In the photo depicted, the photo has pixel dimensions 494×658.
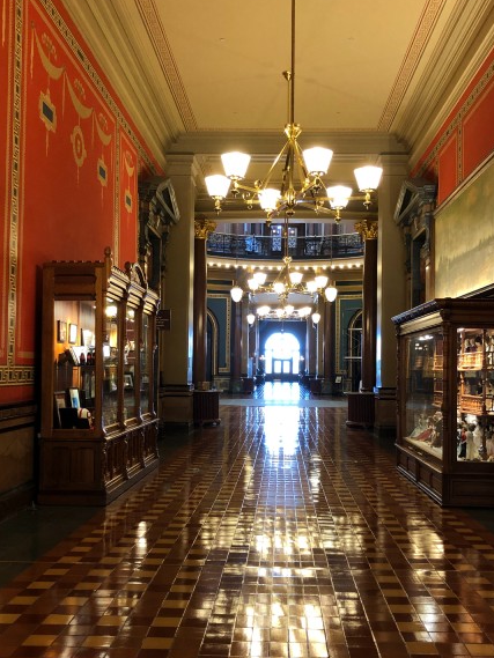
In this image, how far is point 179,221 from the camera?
13251 millimetres

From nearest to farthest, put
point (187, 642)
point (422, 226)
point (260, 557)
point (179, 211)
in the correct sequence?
point (187, 642) → point (260, 557) → point (422, 226) → point (179, 211)

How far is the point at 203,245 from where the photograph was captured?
52.2ft

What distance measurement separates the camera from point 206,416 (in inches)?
554

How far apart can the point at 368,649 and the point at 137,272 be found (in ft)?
18.8

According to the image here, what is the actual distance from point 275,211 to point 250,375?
78.9ft

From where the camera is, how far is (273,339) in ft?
141

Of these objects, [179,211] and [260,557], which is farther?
[179,211]

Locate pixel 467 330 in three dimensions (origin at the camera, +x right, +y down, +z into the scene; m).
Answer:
(2.27, 0.01, 6.52)

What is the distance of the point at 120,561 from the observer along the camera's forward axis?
14.4 ft

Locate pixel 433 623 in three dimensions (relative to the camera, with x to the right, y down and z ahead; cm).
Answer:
(100, 158, 334)

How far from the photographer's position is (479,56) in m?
8.16

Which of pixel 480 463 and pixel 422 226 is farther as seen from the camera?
pixel 422 226

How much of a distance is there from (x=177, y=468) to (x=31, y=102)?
4670mm

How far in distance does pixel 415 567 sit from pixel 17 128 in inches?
197

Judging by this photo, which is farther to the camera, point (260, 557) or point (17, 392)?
point (17, 392)

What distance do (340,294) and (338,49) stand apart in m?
20.6

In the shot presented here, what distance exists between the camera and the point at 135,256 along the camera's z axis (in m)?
10.8

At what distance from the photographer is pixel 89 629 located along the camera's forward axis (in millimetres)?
3234

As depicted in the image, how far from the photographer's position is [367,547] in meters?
4.78

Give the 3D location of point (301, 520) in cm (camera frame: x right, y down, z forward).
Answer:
(48, 170, 557)

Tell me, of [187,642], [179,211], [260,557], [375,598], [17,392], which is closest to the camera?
[187,642]

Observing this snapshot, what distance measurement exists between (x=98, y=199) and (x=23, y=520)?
4.54 metres
